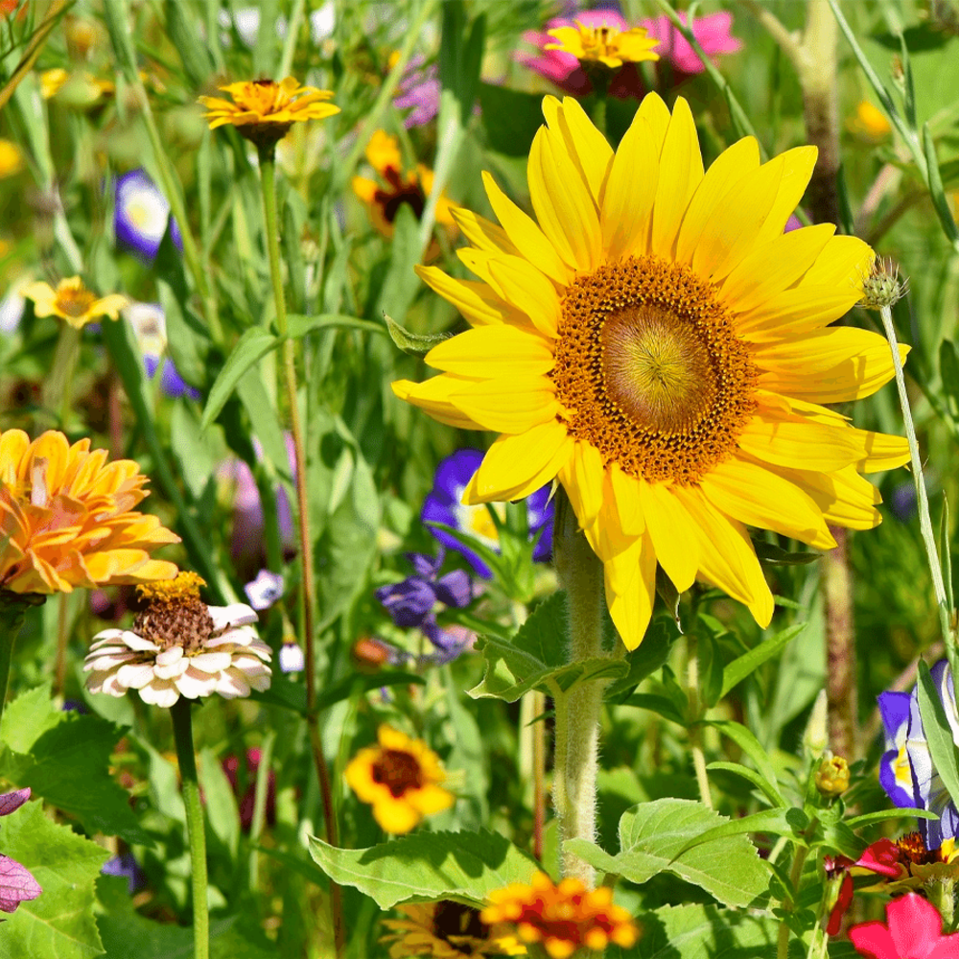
Q: Can the hand, opened 10 inches, get around the yellow flower at [666, 355]?
A: yes
Q: I need the width of the sunflower center disc. Give it in inches. Number only.
A: 2.4
Q: The sunflower stem at [584, 692] — how wide is it in reality? Give it in inches. Number only.
A: 0.5
